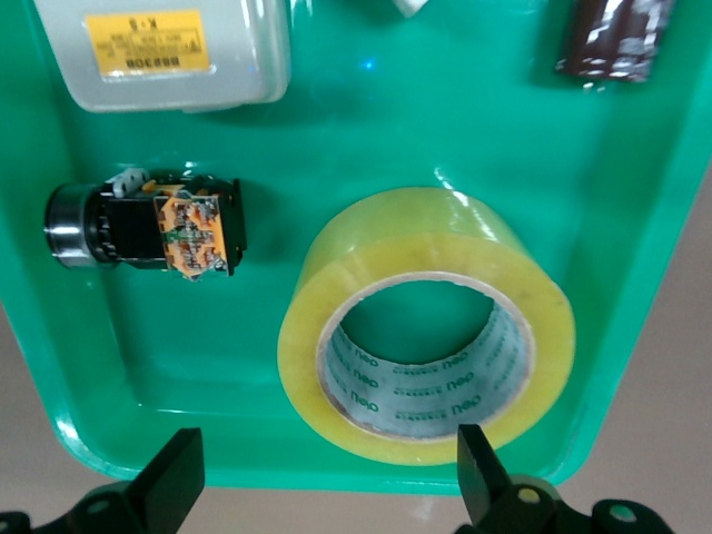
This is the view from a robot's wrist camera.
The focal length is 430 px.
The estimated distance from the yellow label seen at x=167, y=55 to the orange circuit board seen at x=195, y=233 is 6.5 cm.
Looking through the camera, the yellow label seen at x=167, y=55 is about 11.3 cm away.
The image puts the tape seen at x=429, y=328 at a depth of 21.3 cm.
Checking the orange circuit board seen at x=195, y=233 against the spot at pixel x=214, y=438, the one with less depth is the orange circuit board seen at x=195, y=233.
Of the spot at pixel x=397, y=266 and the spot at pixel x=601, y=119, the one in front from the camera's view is the spot at pixel x=397, y=266.
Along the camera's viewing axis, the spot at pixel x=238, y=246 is 18.0 cm out.
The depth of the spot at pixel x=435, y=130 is 16.9 cm.
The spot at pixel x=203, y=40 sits 11.1 cm from the camera.
